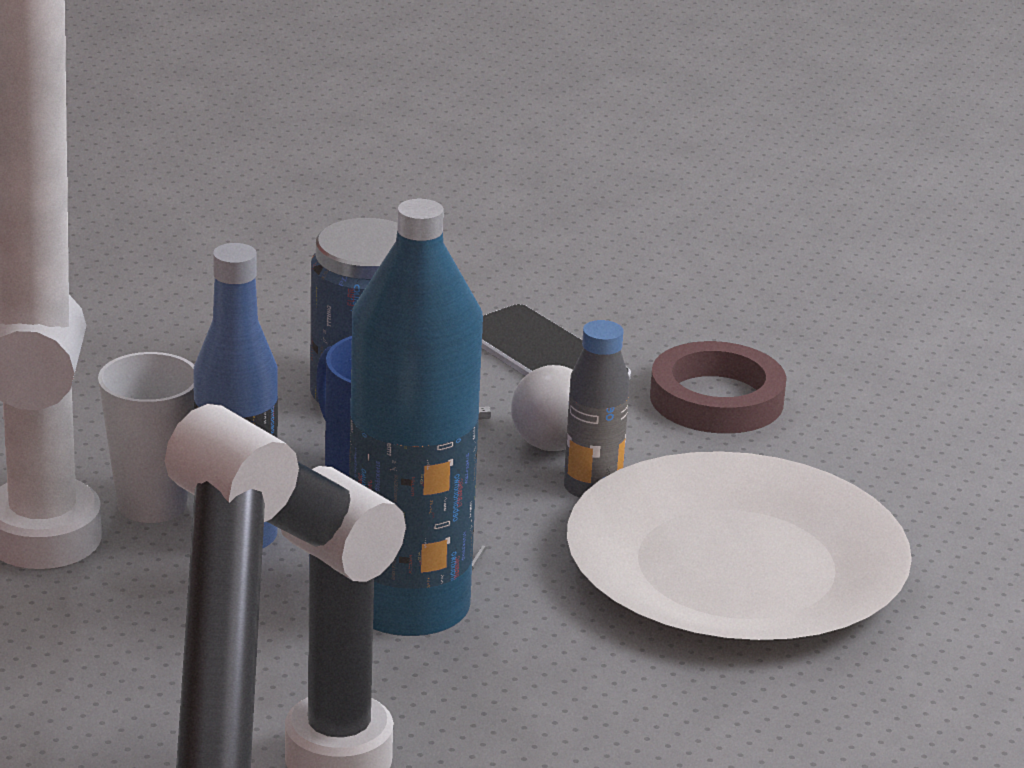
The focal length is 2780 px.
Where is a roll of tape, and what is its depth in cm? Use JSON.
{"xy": [713, 407], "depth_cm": 219.4}
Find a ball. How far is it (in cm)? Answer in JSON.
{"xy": [543, 407], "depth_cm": 212.9}
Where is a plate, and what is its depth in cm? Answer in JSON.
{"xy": [739, 545], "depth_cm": 205.6}
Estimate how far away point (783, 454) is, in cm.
218.1
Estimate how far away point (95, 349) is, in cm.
227.9
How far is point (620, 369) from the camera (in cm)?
206.7
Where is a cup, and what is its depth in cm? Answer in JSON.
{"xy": [145, 430], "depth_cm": 200.6}
